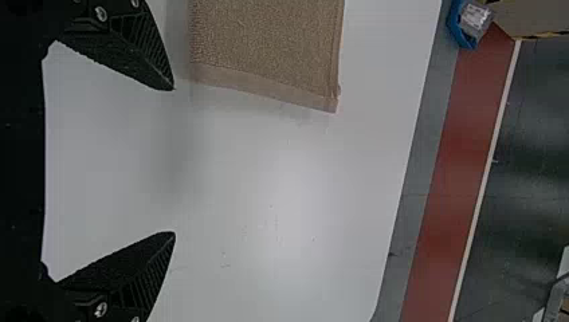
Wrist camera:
The distance between the lens and the towel at 269,51 is 0.27 m.
From the lens, the spot at pixel 324,148 is about 0.34 m away.
From the look of it, the spot at pixel 243,157 is 0.28 m from the camera.
